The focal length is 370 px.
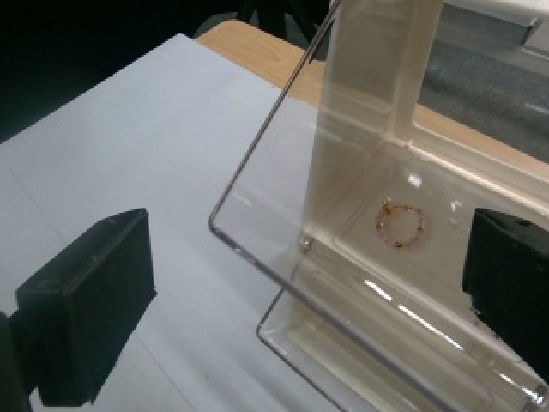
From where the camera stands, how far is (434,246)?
0.18m

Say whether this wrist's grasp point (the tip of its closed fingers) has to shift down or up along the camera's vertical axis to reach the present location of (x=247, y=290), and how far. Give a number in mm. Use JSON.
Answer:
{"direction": "down", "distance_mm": 67}

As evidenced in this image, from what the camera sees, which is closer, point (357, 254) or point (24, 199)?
point (357, 254)

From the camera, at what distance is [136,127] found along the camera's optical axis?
17.69 inches

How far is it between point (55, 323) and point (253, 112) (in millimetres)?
405

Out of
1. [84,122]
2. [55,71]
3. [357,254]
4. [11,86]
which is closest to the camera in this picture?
[357,254]

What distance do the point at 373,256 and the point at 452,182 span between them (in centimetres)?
6.5

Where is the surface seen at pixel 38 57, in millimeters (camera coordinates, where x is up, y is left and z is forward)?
(302, 480, 752)

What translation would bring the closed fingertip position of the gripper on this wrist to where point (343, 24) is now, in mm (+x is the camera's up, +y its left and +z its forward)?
(70, -16, 19)

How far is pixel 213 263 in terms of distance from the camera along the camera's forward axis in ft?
1.11

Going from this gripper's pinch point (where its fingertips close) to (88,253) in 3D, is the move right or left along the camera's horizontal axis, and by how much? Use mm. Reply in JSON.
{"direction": "left", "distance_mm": 44}

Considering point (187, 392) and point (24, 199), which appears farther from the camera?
point (24, 199)

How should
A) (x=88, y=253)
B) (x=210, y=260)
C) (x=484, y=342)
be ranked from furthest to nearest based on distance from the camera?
(x=210, y=260) > (x=484, y=342) > (x=88, y=253)

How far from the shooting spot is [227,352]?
0.29m

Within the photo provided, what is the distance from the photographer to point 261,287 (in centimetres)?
32.2

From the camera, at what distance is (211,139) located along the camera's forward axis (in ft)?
1.40

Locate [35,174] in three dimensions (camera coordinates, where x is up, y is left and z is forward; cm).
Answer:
(3.6, 27.4, 42.4)

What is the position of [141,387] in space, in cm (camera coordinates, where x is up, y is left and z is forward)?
(-14.0, 10.3, 28.7)

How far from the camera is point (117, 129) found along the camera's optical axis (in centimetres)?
45.1

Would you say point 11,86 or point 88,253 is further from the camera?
point 11,86

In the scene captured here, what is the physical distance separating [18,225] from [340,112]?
376mm

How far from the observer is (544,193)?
18.9 cm

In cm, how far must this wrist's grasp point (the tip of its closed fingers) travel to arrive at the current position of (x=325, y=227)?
8.9

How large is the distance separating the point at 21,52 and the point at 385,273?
83.6 cm

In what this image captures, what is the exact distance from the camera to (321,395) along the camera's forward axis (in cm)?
27.0

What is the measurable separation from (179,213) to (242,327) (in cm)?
13.4

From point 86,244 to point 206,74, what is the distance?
459mm
